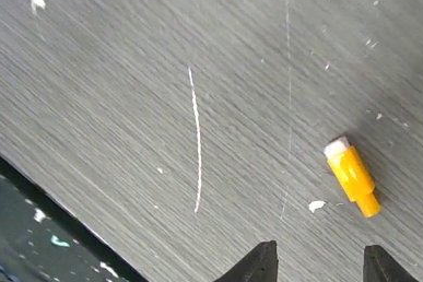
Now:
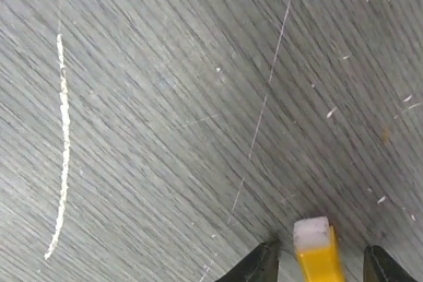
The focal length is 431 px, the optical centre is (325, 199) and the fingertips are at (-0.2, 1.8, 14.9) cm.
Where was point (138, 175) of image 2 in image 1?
[234, 139]
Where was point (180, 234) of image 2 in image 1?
[263, 175]
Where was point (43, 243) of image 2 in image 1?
[193, 201]
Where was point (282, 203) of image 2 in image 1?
[317, 136]
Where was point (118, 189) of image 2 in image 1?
[226, 151]
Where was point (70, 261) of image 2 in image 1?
[208, 212]
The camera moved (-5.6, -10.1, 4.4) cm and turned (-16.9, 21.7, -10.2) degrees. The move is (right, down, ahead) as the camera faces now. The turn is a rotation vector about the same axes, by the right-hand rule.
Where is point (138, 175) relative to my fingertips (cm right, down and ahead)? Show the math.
Match in image 1: (234, 139)
Lens distortion: small
Without the rotation = (234, 139) rotated by (16.9, -21.7, 10.2) degrees = (46, -64)
Parallax in y = -64 - 175 = -239 px
Pixels from centre = -64 - 199 = -263 px
Depth = (focal length * move down - pixels from centre * move ahead) / parallax = (431 * (-10.1) - (-263) * 4.4) / (-239) = (-4353.1 - (-1157.2)) / (-239) = -3195.9 / (-239) = 13.4 cm
Right of the camera = (x - centre x) * depth / focal length = (138 - 325) * 13.4 / 431 = -5.8 cm
Down from the camera = (y - centre y) * depth / focal length = (175 - 199) * 13.4 / 431 = -0.7 cm
Offset = (right, down, depth) - fingertips = (-5.8, -0.7, 13.4) - (-0.2, 1.8, 14.9) = (-5.6, -2.5, -1.5) cm
Between the fingers? no
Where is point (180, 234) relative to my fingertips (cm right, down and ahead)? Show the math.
Match in image 1: (263, 175)
Lens distortion: small
Without the rotation = (263, 175) rotated by (16.9, -21.7, 10.2) degrees = (85, -4)
Parallax in y = -4 - 234 = -238 px
Pixels from centre = -4 - 199 = -203 px
Depth = (focal length * move down - pixels from centre * move ahead) / parallax = (431 * (-10.1) - (-203) * 4.4) / (-238) = (-4353.1 - (-893.2)) / (-238) = -3459.9 / (-238) = 14.5 cm
Right of the camera = (x - centre x) * depth / focal length = (180 - 325) * 14.5 / 431 = -4.9 cm
Down from the camera = (y - centre y) * depth / focal length = (234 - 199) * 14.5 / 431 = 1.2 cm
Offset = (right, down, depth) - fingertips = (-4.9, 1.2, 14.5) - (-0.2, 1.8, 14.9) = (-4.7, -0.6, -0.4) cm
Between the fingers? maybe
